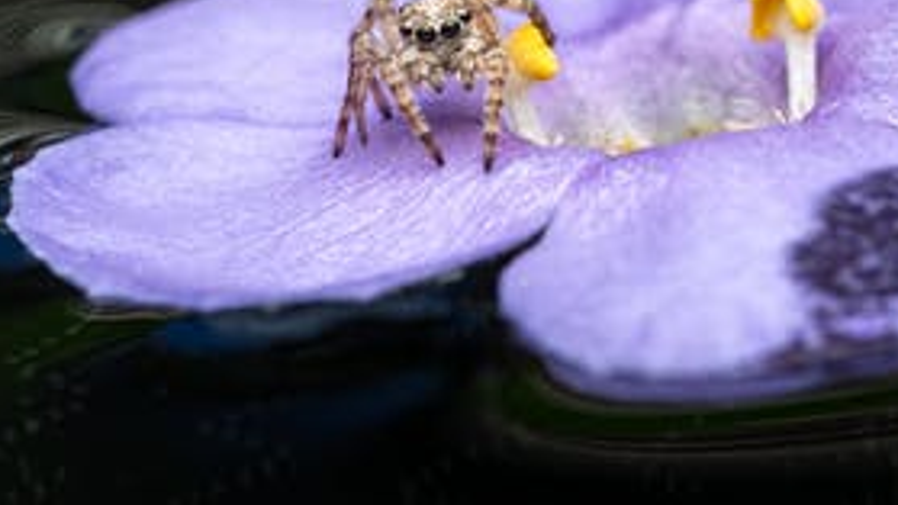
**Question:** I need the actual distance from the flower petal seen at (275, 210) to the jumping spider seen at (432, 56), not the on-screen one. In cm, please. Number only.
**Answer:** 0.5

**Question:** Estimate the distance from the camera to the flower petal seen at (275, 210). In cm, please. Number only.
**Answer:** 9.2

**Question:** Report the depth value at the purple flower seen at (687, 127). In cm, please. Number only.
**Answer:** 10.0

**Question:** Depth estimate for the yellow stamen seen at (793, 33), please. In cm, please. Number only.
**Answer:** 9.6

**Question:** How far does the camera sit from the spot at pixel (693, 310), in cm? Number only.
**Answer:** 8.3

